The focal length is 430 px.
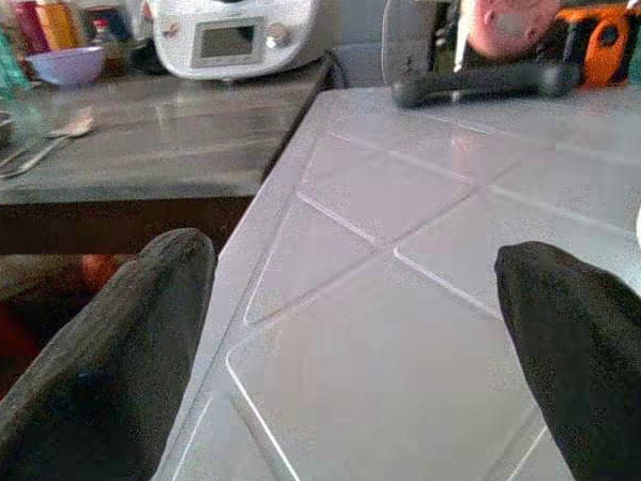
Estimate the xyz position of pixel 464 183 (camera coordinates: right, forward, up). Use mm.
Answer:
(105, 316, 41)

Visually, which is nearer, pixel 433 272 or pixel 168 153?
pixel 433 272

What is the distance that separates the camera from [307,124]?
0.498 metres

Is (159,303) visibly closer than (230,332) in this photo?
Yes

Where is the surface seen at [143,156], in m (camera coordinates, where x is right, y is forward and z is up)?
(-0.180, 0.440, 0.085)

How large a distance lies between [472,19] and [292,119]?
0.251m

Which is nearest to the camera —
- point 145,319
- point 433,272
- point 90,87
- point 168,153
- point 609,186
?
point 145,319

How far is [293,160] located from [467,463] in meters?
0.301

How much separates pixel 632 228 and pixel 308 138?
290 mm

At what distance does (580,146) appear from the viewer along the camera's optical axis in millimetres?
363

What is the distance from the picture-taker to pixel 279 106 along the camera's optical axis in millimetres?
565

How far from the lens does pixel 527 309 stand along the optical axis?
0.089 meters

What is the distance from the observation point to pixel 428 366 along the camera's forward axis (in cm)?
17.3

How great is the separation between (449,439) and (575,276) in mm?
89

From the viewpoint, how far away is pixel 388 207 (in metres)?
0.294

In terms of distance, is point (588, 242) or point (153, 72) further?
point (153, 72)

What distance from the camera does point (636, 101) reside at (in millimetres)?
459

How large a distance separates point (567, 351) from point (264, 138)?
1.336 feet

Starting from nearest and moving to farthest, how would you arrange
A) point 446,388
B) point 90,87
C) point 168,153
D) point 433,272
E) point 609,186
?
point 446,388, point 433,272, point 609,186, point 168,153, point 90,87

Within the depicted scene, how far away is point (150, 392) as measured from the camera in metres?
0.069

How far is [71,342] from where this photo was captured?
61mm

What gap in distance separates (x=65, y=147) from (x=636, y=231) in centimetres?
54.2

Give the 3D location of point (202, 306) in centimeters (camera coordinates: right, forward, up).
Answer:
(-2.5, 9.3, -1.4)
